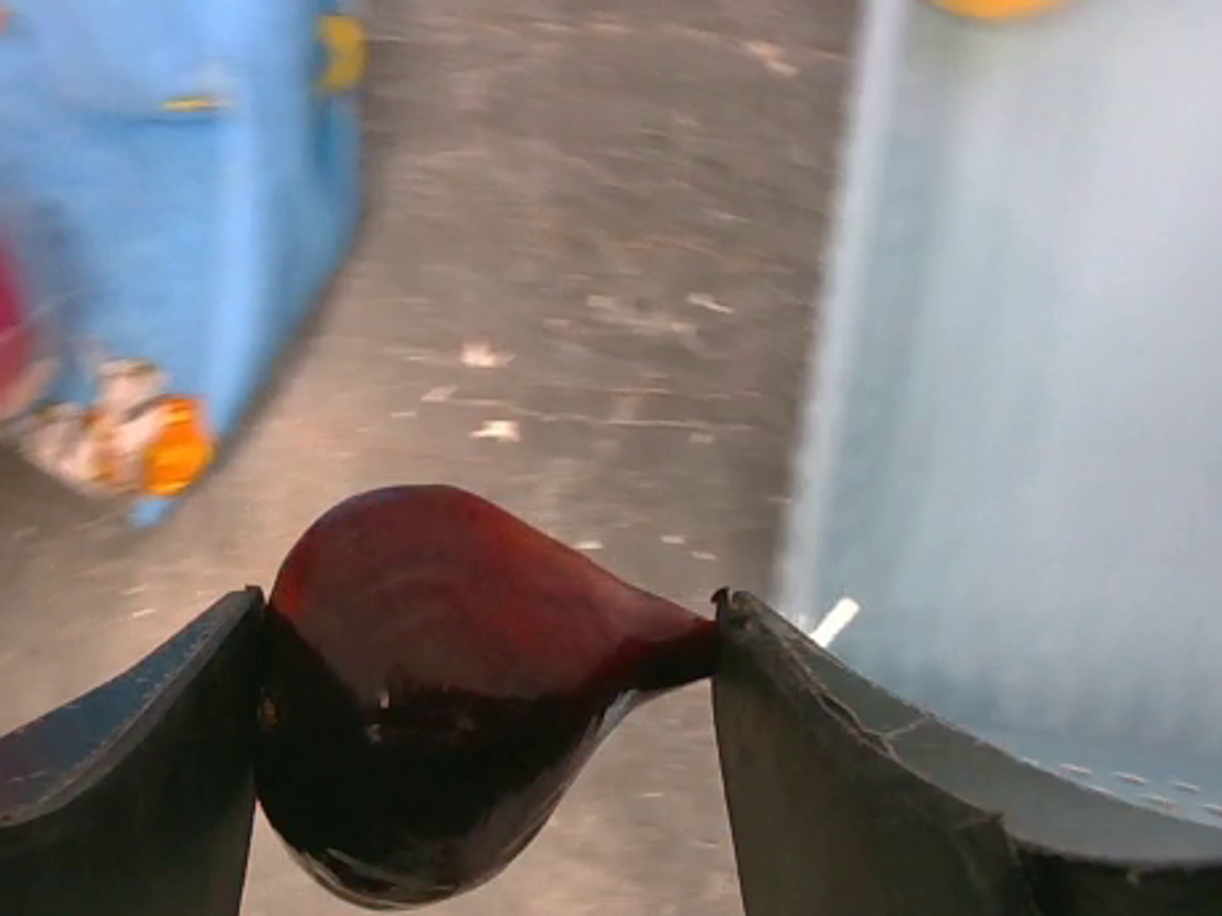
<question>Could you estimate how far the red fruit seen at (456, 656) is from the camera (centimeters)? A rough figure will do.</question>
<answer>About 11 centimeters</answer>
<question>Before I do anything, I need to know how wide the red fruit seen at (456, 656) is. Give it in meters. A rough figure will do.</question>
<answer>About 0.05 meters</answer>
